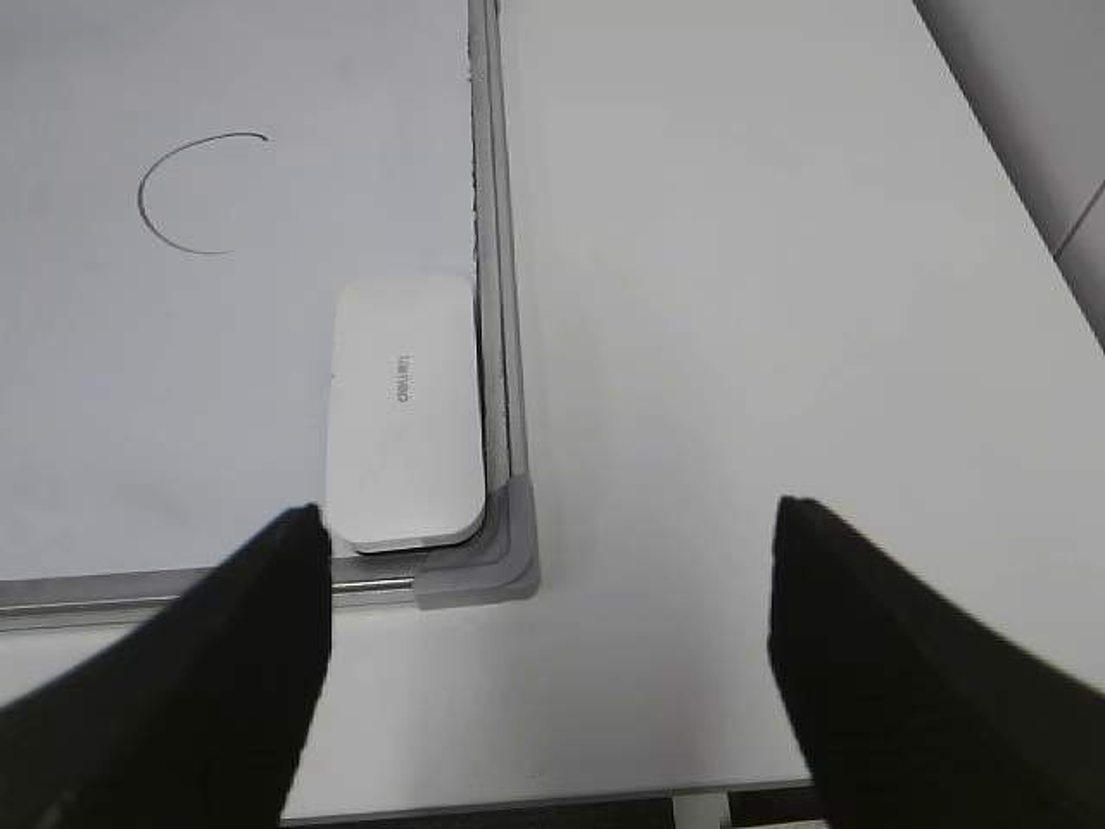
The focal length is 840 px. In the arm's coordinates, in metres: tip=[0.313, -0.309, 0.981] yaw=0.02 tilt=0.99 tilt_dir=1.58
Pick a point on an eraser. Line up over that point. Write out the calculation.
Eraser: pixel (406, 413)
Where the gripper would land: (530, 772)
Gap right in the picture ~ -0.050 m
Gap up in the picture ~ 0.128 m
Picture right, in the arm's axes = (cos(yaw), sin(yaw)) = (cos(0.02), sin(0.02)) = (1.000, 0.020)
Picture up, in the arm's axes = (-sin(yaw), cos(yaw)) = (-0.020, 1.000)
Move = gap right * picture right + gap up * picture up = -0.050 * (1.000, 0.020) + 0.128 * (-0.020, 1.000) = (-0.053, 0.127) m
Target = tip + move = (0.313, -0.309) + (-0.053, 0.127) = (0.260, -0.182) m
Length of the move = sqrt((-0.053)**2 + 0.127**2) = 0.138 m
Lined up to begin with (within 0.02 m)? 0.138 >= 0.02, so no
